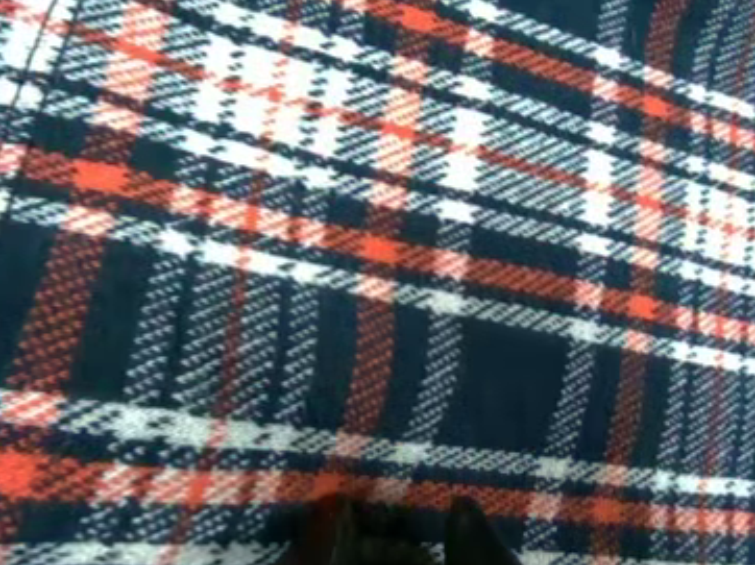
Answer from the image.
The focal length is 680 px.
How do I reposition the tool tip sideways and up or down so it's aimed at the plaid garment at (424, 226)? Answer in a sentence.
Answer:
To line the gripper up with the plaid garment at (424, 226), it should move 0.2 cm to the right and 5.9 cm up.
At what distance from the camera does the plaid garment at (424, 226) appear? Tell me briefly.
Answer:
The depth of the plaid garment at (424, 226) is 3.7 cm.
